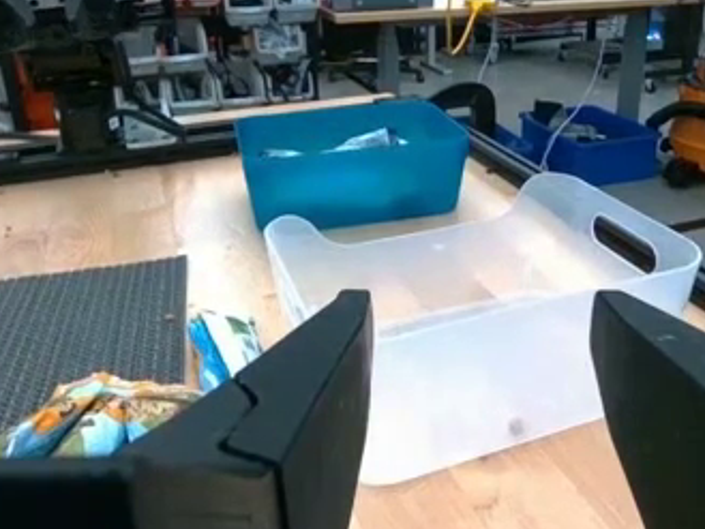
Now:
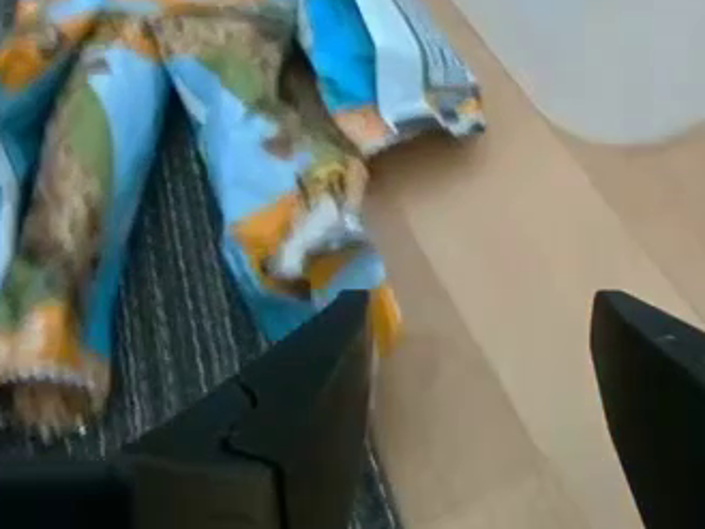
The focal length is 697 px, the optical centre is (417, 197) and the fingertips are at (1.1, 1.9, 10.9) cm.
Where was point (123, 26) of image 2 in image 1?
[109, 401]
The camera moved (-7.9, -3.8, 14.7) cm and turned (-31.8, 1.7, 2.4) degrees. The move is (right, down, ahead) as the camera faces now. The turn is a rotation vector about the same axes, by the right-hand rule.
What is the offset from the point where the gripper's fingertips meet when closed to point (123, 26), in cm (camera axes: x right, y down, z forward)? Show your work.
Match in image 1: (109, 401)
Lens distortion: small, but the shift is too small to rely on once the turn is undone
Depth ~ 18.3 cm
Right of the camera = (x - centre x) * depth / focal length = (123 - 417) * 18.3 / 697 = -7.7 cm
Down from the camera = (y - centre y) * depth / focal length = (26 - 197) * 18.3 / 697 = -4.5 cm
From the fingertips = (right, down, depth) - fingertips = (-7.7, -4.5, 18.3) - (1.1, 1.9, 10.9) = (-8.8, -6.4, 7.4) cm
Between the fingers? no
